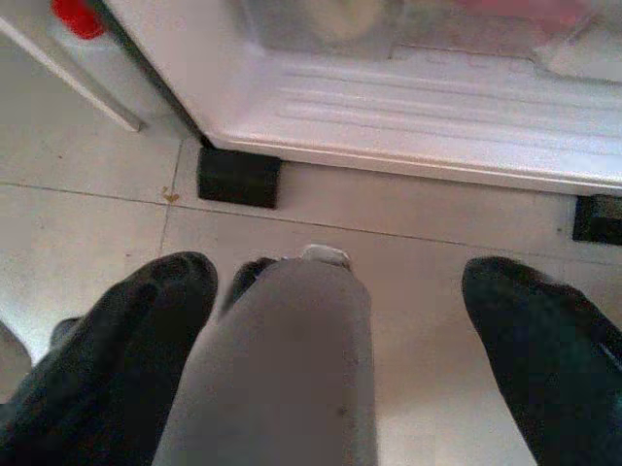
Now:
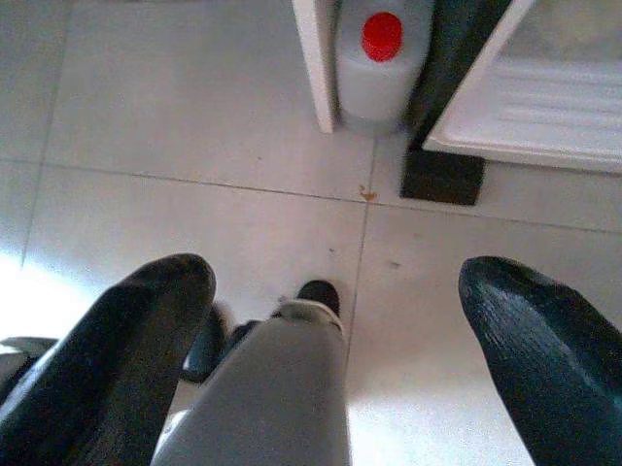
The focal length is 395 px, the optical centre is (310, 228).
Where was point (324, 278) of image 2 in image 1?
hidden
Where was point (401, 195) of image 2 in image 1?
[201, 196]
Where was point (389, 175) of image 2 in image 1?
[191, 175]
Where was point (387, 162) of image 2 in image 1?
[190, 162]
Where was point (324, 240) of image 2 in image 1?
[121, 244]
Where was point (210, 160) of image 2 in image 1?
[7, 158]
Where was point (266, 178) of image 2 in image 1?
[65, 177]
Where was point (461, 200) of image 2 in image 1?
[261, 202]
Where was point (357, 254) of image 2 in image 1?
hidden
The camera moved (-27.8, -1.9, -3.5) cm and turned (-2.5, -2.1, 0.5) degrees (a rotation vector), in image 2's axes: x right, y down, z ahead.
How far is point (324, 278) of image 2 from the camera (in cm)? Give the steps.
Same point in image 1: hidden, so can't triangulate
Depth ~ 61.7 cm
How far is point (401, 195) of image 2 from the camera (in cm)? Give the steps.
Same point in image 1: (201, 196)
Lens distortion: small
Without the rotation = (201, 196) rotated by (2.5, 2.1, -0.5) degrees = (216, 180)
Parallax in x = 216 - 401 = -185 px
Pixels from centre = 216 - 310 = -94 px
Depth = (focal length * move right - pixels from centre * move ahead) / parallax = (395 * (-27.8) - (-94) * (-3.5)) / (-185) = (-10981 - 329) / (-185) = -11310 / (-185) = 61.1 cm
